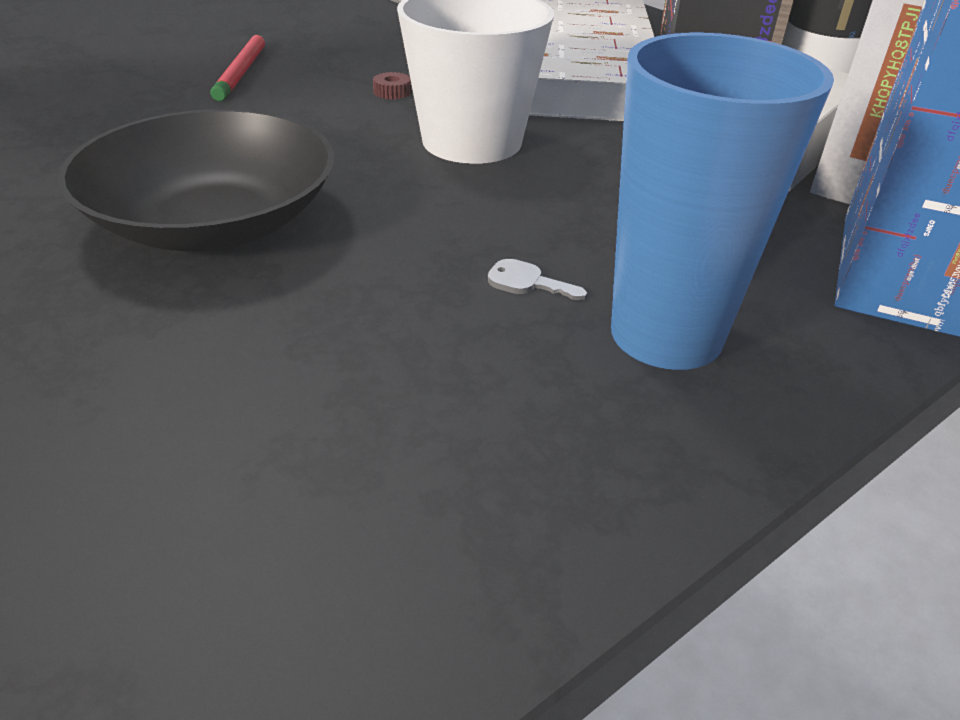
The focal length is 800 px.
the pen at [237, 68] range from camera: 0.53 m
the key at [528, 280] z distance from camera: 0.36 m
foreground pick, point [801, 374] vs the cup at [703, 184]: the cup at [703, 184]
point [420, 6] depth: 0.45 m
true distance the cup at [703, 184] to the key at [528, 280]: 0.11 m
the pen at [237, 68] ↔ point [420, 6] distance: 0.15 m
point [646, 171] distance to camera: 0.27 m
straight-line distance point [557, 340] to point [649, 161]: 0.09 m
